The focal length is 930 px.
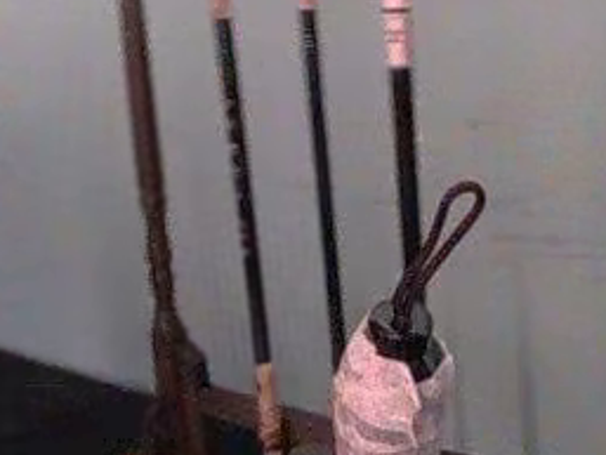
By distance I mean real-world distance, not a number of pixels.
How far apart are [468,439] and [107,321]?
1.020 ft

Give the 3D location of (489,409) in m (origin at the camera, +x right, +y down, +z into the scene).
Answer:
(0.106, 0.102, 0.530)

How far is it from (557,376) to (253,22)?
0.265 metres

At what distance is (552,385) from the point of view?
500mm

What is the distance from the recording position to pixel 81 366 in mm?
766

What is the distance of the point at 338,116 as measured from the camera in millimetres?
532

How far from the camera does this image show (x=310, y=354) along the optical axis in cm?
60.7

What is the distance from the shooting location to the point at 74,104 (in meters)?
0.672

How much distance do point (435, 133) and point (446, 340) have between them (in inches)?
4.82

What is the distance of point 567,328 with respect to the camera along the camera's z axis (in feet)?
1.586

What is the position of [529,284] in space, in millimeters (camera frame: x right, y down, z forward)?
(119, 29, 488)

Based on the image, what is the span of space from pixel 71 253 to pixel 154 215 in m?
0.299

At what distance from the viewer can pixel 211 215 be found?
24.43 inches

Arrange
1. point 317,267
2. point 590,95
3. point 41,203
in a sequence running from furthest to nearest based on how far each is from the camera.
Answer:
1. point 41,203
2. point 317,267
3. point 590,95

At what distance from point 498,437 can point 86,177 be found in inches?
13.81

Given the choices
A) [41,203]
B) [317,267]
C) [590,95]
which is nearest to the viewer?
[590,95]

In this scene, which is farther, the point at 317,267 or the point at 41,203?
the point at 41,203

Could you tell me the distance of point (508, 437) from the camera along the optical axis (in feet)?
1.734

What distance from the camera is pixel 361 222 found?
546 mm

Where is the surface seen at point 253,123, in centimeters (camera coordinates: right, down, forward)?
(-3.0, -6.5, 57.4)

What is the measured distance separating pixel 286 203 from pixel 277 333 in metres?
0.093

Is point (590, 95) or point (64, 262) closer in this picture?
point (590, 95)
